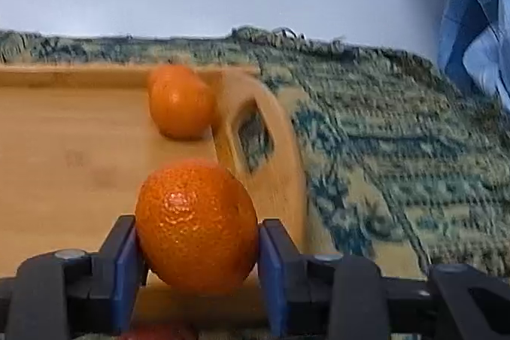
Operator: Estimate the small orange @ (196, 217)'s real width, not how big it looks in the image. Roughly is fine.
Robot: 30 millimeters
Operator: In this picture, how far from the camera is the small orange @ (196, 217)? Roughly is fine.
Robot: 133 millimeters
Operator: What distance is the wooden tray from the camera at? Roughly is fine.
Robot: 319 millimeters
Operator: what is distance between the wooden tray @ (33, 159) and the small orange @ (196, 217)
Roughly is fine.
Robot: 210 millimeters
